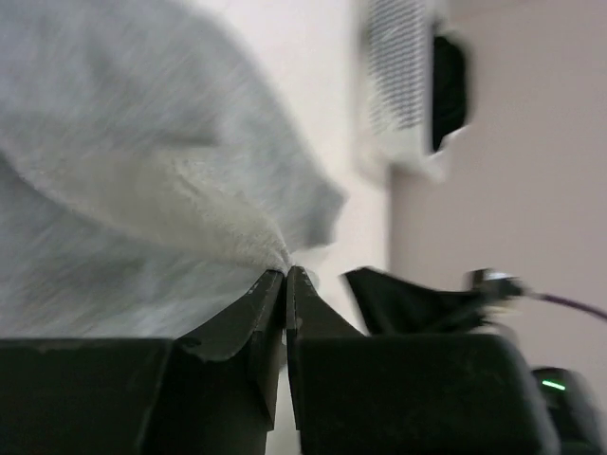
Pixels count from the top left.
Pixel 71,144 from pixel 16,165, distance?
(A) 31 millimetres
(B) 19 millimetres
(A) 31 millimetres
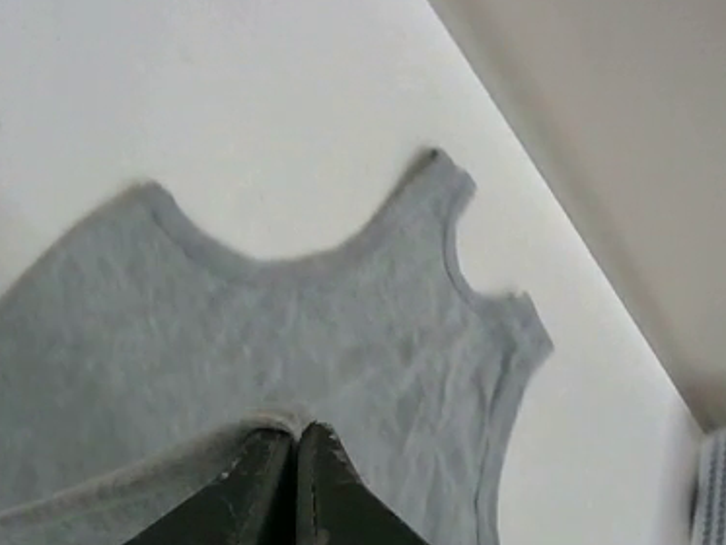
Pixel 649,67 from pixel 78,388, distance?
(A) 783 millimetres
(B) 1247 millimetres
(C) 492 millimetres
(C) 492 millimetres
